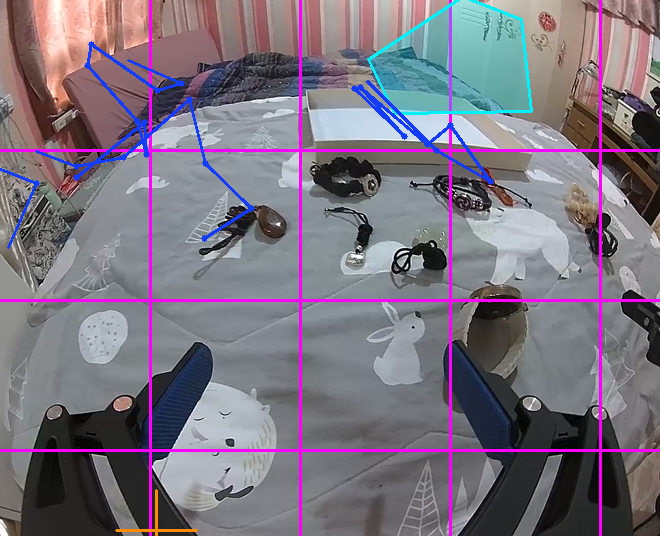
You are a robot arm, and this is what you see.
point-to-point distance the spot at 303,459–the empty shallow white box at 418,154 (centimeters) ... 33.7
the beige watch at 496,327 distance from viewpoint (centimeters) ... 19.1
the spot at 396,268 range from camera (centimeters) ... 23.0
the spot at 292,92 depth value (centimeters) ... 119.1
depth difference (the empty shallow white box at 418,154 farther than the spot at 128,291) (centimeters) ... 11.1
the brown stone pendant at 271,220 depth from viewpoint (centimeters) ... 25.4
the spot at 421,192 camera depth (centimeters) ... 29.7
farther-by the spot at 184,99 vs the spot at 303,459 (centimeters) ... 114.9
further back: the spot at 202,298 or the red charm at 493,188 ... red charm at 493,188
